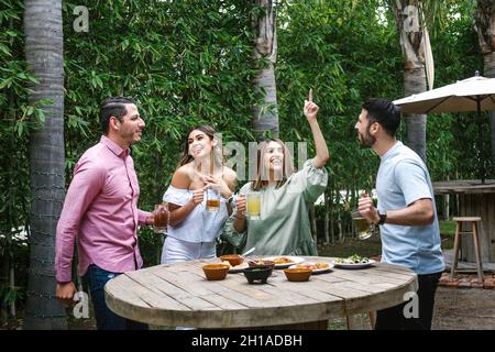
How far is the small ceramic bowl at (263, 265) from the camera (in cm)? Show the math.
Opposite edges: (247, 263), (274, 264)
True size ~ 11.7 cm
Size in pixels = sqrt((274 - 247)**2 + (264 - 263)**2) = 27 px
Focal length ~ 600 px
Distance = focal length * true size / size in pixels = 600 * 11.7 / 27 = 260.0 cm
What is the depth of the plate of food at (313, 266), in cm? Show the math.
Opposite edges: (288, 267), (333, 265)
True size ~ 20.3 cm
Size in pixels = sqrt((333 - 288)**2 + (267 - 265)**2) = 45 px
Distance = focal length * true size / size in pixels = 600 * 20.3 / 45 = 270.7 cm
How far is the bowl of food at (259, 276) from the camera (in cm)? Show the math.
Opposite edges: (243, 273), (271, 273)
True size ~ 11.4 cm
Size in pixels = 271 - 243 = 28 px
Distance = focal length * true size / size in pixels = 600 * 11.4 / 28 = 244.3 cm
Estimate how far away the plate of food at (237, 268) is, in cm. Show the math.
Opposite edges: (228, 270), (249, 266)
True size ~ 9.8 cm
Size in pixels = sqrt((249 - 228)**2 + (270 - 266)**2) = 21 px
Distance = focal length * true size / size in pixels = 600 * 9.8 / 21 = 280.0 cm
